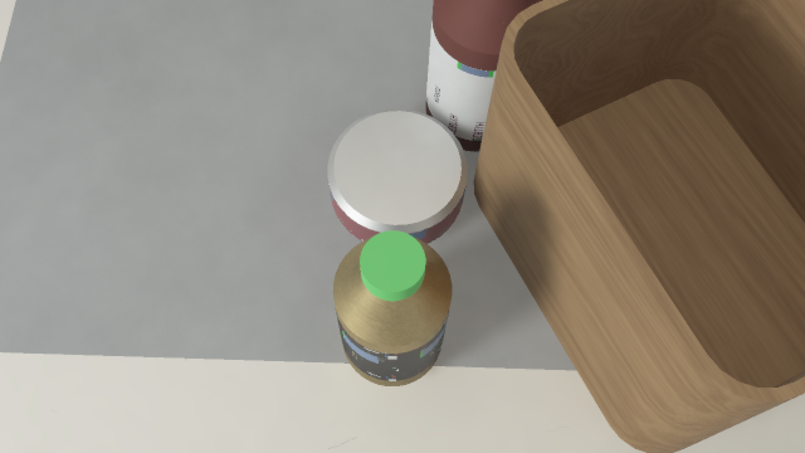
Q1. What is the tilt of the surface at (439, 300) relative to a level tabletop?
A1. About 57 degrees.

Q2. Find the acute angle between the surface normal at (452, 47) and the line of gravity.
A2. About 89 degrees.

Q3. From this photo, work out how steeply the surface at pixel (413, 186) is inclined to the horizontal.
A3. About 0 degrees.

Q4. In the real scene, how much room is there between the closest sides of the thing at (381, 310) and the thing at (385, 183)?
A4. About 2.4 cm.

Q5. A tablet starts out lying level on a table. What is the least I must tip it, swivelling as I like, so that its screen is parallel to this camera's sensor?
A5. About 23 degrees.

